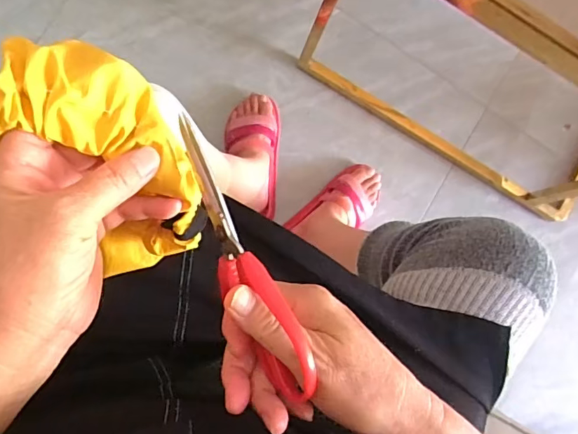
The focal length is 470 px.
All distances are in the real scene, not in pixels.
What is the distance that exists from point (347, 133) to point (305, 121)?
86mm

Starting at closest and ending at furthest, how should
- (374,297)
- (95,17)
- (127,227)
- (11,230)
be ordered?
(11,230), (127,227), (374,297), (95,17)

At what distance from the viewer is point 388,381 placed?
242 millimetres

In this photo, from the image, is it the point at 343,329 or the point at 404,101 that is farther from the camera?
the point at 404,101

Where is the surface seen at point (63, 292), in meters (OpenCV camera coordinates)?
(-0.107, 0.036, 0.217)

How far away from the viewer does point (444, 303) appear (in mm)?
456

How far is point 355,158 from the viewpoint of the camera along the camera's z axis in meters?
0.943

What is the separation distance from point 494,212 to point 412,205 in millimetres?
177

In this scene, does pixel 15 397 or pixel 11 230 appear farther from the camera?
pixel 15 397

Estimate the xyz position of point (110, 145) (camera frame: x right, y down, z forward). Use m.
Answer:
(-0.092, -0.037, 0.243)

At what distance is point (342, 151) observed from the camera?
94.7 centimetres

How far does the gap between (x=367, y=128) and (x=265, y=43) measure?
25.5 centimetres

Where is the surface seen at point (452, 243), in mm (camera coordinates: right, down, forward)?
(166, 28, 491)

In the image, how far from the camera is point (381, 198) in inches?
37.57

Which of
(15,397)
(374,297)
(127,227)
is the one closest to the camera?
(15,397)

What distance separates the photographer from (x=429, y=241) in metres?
0.529

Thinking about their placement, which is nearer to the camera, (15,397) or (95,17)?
(15,397)

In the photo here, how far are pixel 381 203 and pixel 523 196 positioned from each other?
0.287 meters

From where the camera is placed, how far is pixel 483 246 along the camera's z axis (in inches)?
18.68

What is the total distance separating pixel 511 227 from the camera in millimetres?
487

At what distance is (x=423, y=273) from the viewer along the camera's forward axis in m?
0.487

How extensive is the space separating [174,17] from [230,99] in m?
0.187

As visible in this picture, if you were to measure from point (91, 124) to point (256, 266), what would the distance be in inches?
4.34
